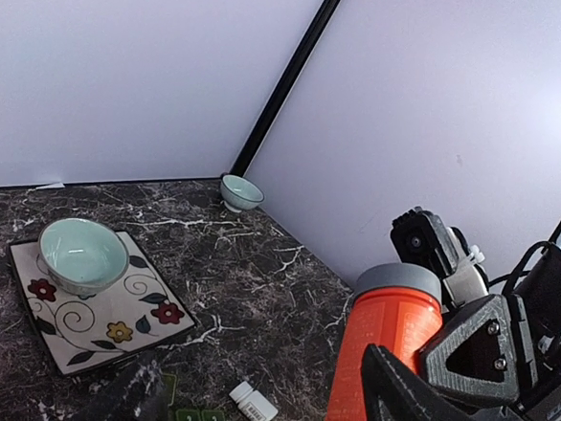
claw alignment to the white bottle at [254, 406]: Left by 0.8 cm and down by 27.9 cm
fingertips to the orange bottle at [394, 315] along approach axis: 4.0 cm
L/R of the orange bottle at [394, 315] w.r.t. gripper: Right
the floral tray at [90, 332] left-right relation to gripper: Left
lens-to-white bottle at [254, 406] distance: 33.4 cm
